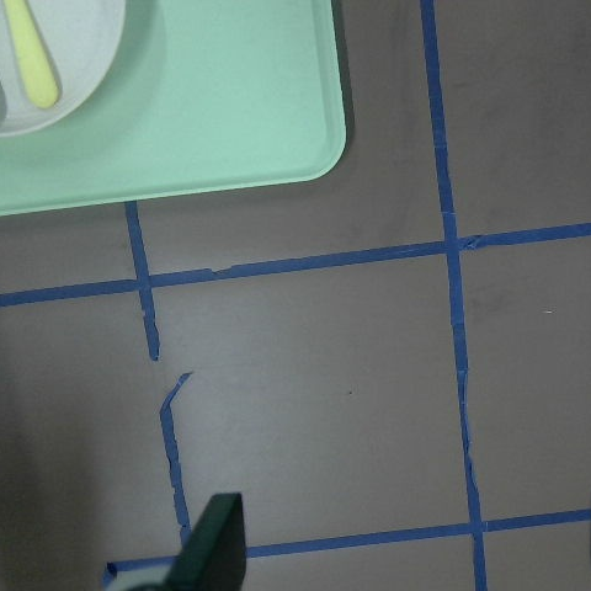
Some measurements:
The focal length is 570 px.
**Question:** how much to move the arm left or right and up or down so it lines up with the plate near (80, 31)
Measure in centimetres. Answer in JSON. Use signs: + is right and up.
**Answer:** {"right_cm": -22.9, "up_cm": 22.5}

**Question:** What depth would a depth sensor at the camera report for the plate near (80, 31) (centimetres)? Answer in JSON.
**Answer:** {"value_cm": 41.9}

